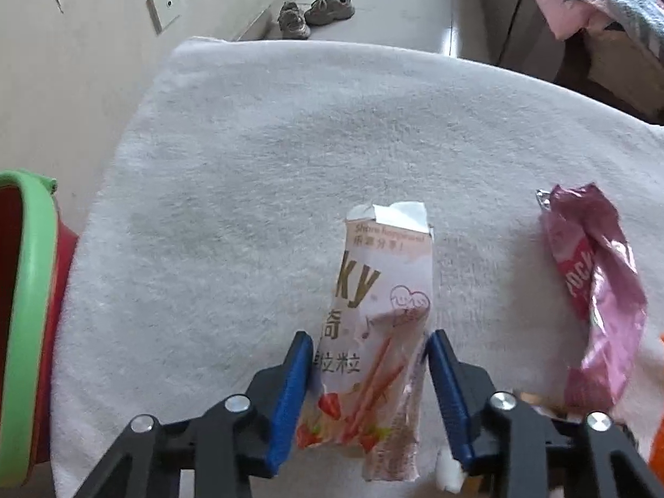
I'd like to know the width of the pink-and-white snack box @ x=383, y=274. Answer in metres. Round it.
approx. 0.04m
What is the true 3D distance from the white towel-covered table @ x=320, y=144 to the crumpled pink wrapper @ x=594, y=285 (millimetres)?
approx. 166mm
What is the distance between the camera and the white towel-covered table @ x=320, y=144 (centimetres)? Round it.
approx. 18cm
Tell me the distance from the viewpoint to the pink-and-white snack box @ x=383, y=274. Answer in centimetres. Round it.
approx. 11cm
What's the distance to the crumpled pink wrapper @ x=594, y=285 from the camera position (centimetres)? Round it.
approx. 14cm
